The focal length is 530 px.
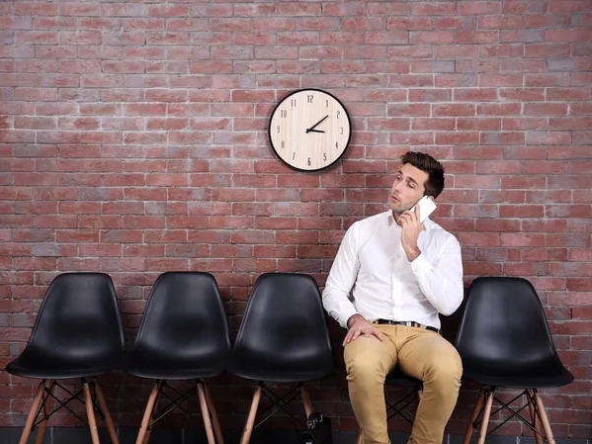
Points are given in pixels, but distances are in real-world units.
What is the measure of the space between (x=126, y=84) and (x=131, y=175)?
1.70 ft

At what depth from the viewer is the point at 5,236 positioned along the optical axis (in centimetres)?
306

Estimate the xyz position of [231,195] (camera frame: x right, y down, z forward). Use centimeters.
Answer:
(-37, -15, 304)

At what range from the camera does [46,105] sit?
3.04 m

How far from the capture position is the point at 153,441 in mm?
3036

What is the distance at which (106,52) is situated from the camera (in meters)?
3.03

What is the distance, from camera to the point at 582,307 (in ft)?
9.66

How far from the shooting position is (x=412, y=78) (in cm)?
297

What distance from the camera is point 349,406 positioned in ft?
9.91

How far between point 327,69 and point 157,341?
174 cm

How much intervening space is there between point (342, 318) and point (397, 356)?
1.01ft

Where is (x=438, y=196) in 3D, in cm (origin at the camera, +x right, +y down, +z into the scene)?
(79, -14, 294)

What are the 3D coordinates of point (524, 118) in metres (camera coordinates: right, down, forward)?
(1.26, -0.57, 2.94)

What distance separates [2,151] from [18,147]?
0.10m

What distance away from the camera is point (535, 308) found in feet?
8.93

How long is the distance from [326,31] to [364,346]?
1.75 metres

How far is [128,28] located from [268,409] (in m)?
2.32

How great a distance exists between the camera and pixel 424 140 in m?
2.98
